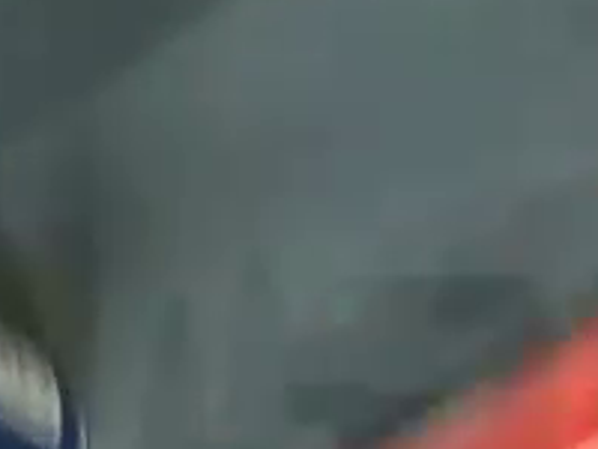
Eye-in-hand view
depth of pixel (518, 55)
26 centimeters
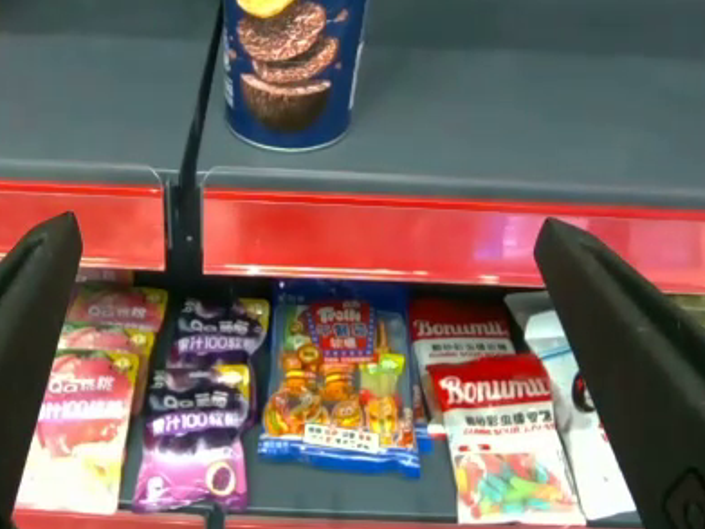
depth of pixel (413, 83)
34 centimeters
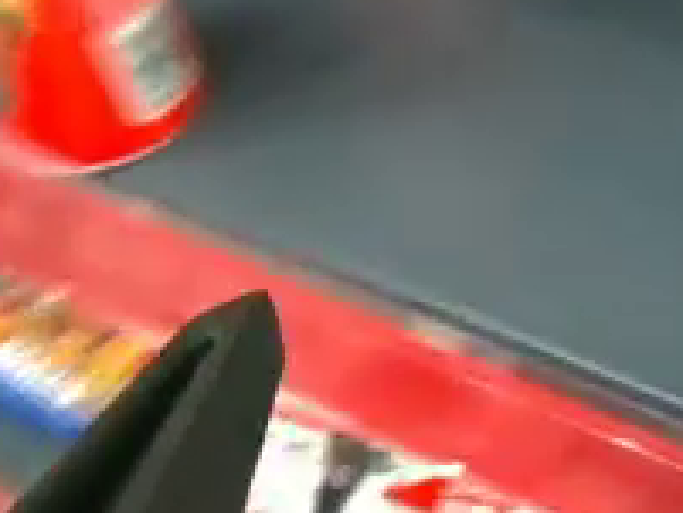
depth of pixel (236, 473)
12 centimeters
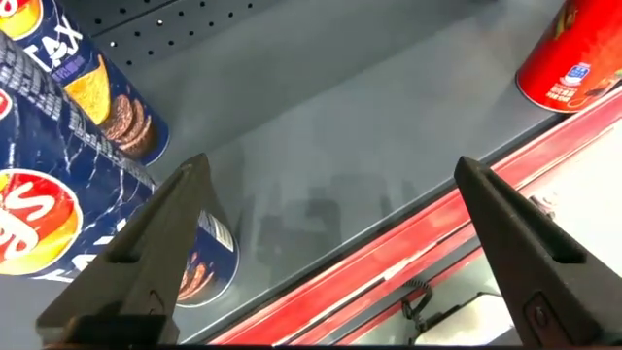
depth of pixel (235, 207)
26 centimeters
